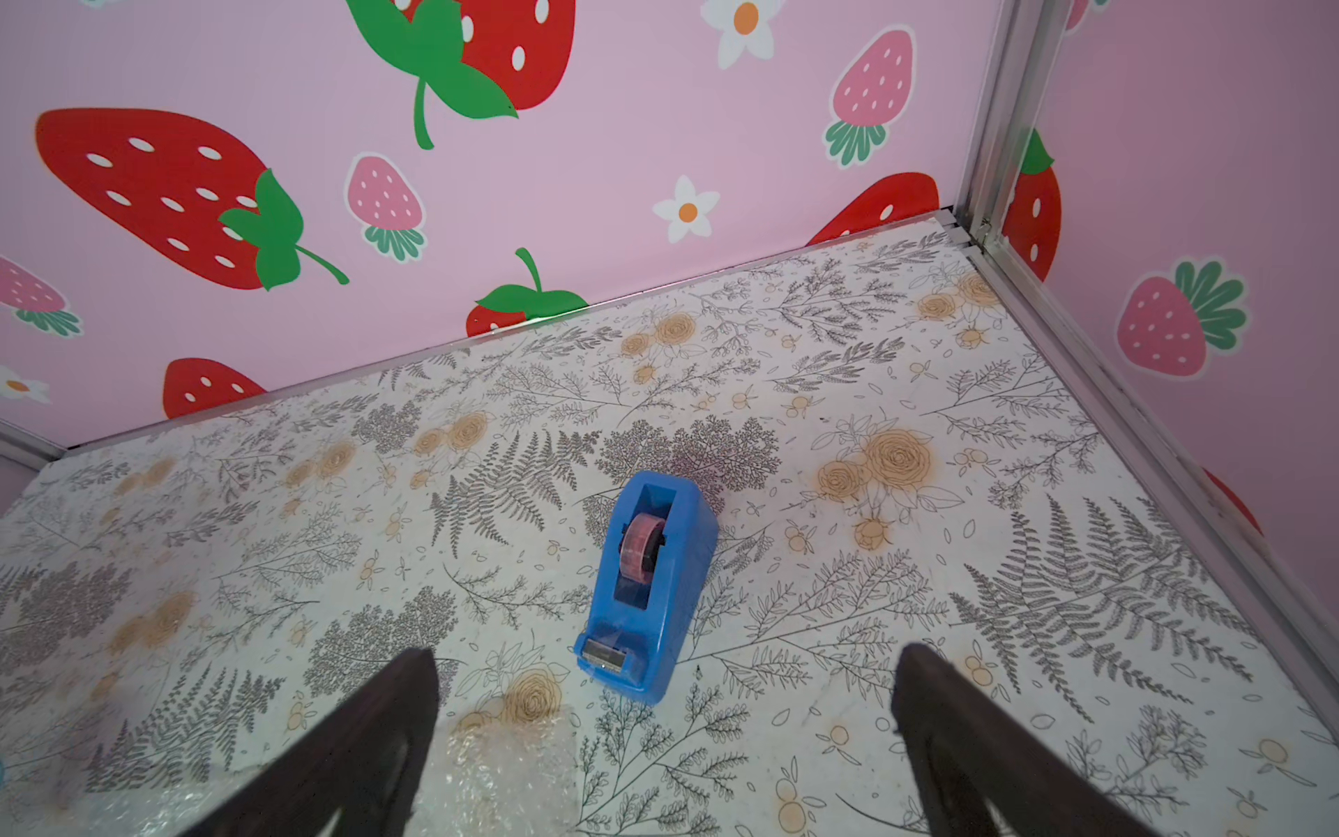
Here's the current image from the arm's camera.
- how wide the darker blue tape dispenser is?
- about 6.2 centimeters
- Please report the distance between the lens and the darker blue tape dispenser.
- about 28.1 centimeters
